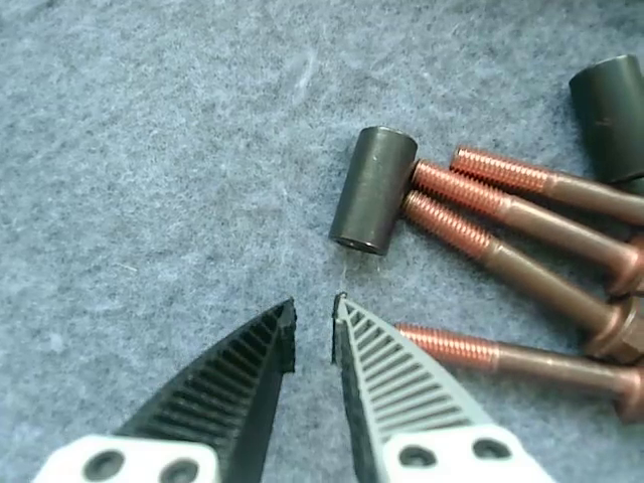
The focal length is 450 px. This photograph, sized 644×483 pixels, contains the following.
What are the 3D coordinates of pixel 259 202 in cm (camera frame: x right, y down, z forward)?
(-2.0, -1.2, 14.2)

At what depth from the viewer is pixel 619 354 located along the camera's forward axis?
121mm

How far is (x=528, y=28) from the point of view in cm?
14.5

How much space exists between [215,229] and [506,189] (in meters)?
0.089

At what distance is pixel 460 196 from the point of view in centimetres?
13.3

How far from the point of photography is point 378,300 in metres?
0.137

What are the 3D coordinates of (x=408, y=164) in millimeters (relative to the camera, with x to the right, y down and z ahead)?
(24, -22, 129)

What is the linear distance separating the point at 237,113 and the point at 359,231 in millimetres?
58

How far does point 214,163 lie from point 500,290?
9.6 centimetres

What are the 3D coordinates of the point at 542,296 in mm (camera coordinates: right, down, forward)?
(62, 15, 128)

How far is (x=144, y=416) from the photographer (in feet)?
0.279

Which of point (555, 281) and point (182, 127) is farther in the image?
point (182, 127)

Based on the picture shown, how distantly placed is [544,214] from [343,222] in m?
0.057

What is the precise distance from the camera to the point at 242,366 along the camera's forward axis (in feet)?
0.332

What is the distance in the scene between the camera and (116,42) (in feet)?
0.496

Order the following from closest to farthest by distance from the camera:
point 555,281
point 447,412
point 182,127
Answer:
point 447,412, point 555,281, point 182,127

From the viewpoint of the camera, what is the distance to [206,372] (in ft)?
0.320

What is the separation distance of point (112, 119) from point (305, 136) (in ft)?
0.207

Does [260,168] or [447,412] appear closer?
[447,412]

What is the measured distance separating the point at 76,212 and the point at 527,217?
0.137 m

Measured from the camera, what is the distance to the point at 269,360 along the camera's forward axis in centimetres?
10.5

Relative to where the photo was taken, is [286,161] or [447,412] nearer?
[447,412]

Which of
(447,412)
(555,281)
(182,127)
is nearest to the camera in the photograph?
(447,412)
